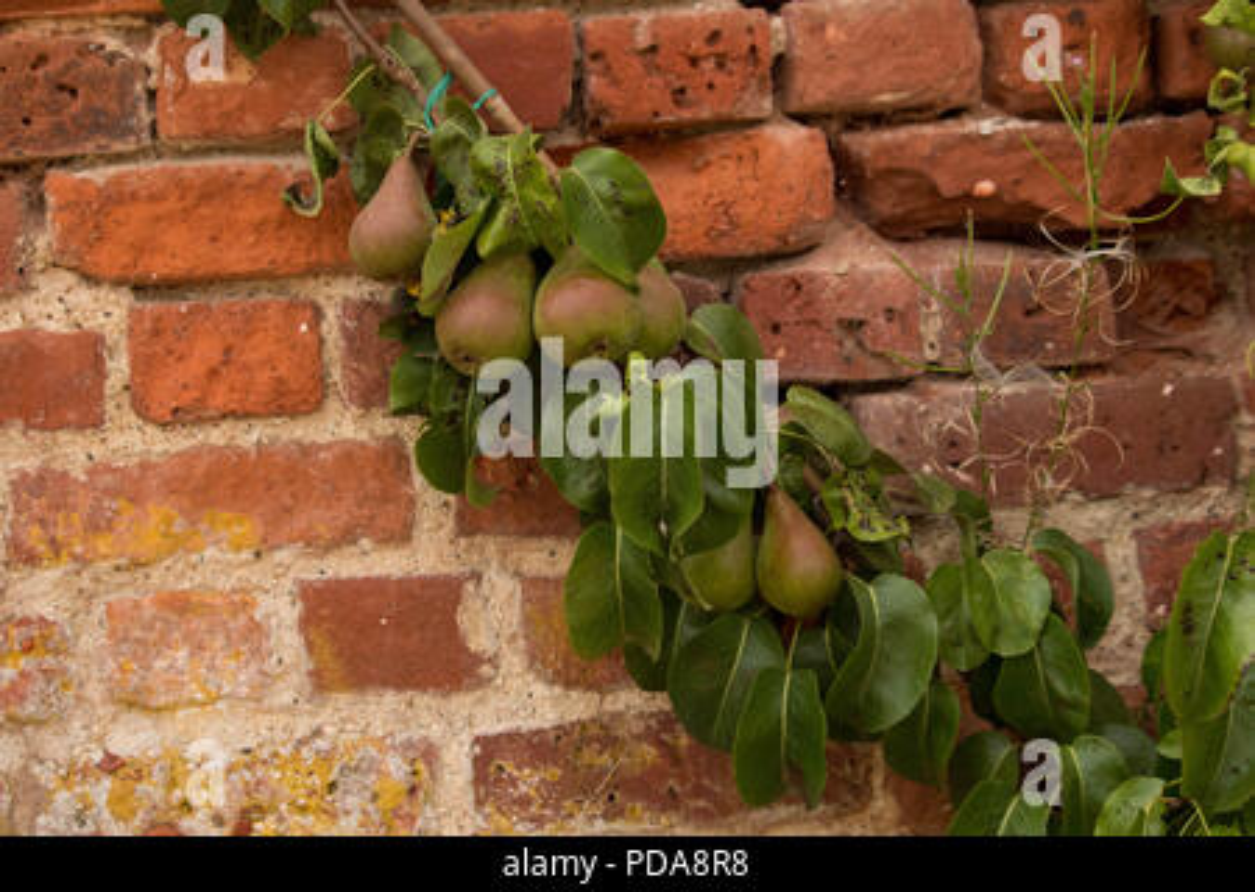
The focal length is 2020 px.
Q1. Would the pear at <796, 561> make it through a 1.9 centimeters-wide passage? (yes/no)
A1. No.

Q2. What would the cluster of pear at <517, 291> measure tip to tip?
A2. About 18.5 centimeters.

Q3. Check the length of the pear at <796, 561>.
A3. About 7.3 centimeters.

Q4. Measure longest side of the red brick at <626, 776>.
A4. About 23.4 centimeters.

